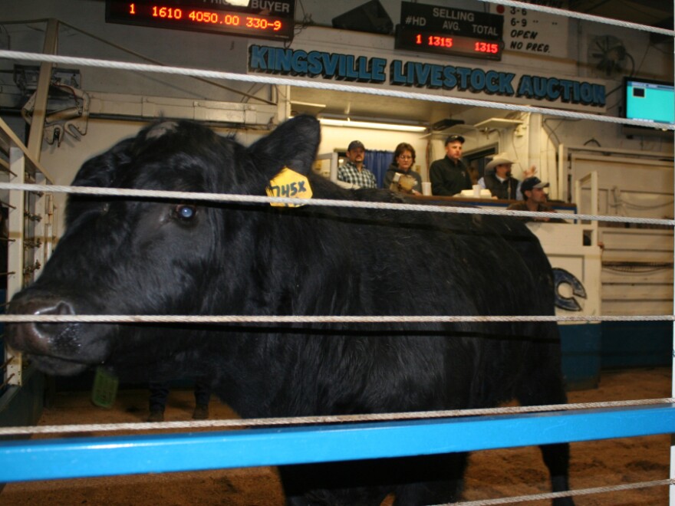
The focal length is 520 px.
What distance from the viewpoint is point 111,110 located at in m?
7.31

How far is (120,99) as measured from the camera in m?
7.37

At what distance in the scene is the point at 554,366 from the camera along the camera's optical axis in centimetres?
326

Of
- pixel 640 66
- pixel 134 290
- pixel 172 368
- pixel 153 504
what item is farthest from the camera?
pixel 640 66

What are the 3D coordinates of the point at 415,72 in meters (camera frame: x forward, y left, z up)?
(8.77, -1.30, 3.02)

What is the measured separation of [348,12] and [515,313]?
7.46 m

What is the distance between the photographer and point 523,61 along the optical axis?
9828 mm

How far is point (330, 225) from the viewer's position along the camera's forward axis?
200 cm

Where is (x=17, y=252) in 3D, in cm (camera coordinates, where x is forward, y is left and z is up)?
(366, 224, 0)

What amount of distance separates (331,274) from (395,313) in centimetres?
29

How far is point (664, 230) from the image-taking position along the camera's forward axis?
929 cm

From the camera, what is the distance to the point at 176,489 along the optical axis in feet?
10.7

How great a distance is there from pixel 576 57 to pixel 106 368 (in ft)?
37.0

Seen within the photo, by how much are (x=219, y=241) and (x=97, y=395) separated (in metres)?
1.23

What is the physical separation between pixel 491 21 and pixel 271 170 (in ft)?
28.3

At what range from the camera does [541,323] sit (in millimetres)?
3141

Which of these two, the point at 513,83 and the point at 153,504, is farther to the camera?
the point at 513,83

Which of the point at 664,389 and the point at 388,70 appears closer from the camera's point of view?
the point at 664,389

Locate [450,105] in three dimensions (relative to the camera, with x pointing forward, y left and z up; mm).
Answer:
(9859, -2127, 2776)

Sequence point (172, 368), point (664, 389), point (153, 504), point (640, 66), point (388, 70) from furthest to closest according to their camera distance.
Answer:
point (640, 66)
point (388, 70)
point (664, 389)
point (153, 504)
point (172, 368)

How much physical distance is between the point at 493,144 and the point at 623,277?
369 centimetres

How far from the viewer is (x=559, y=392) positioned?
3268 mm

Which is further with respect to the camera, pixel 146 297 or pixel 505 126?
pixel 505 126
